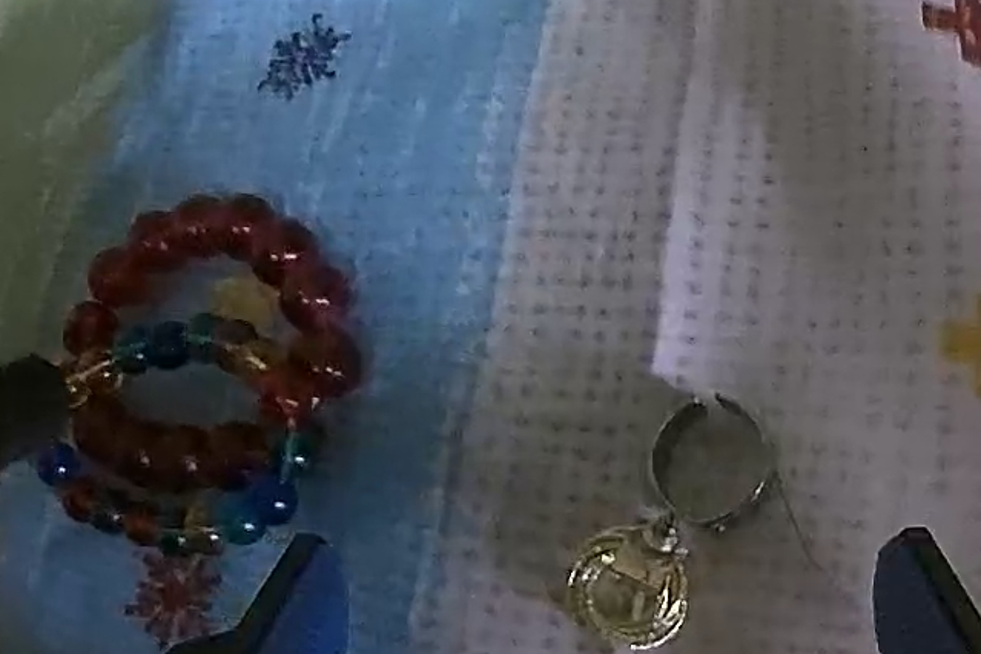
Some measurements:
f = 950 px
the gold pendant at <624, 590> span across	0.019 m
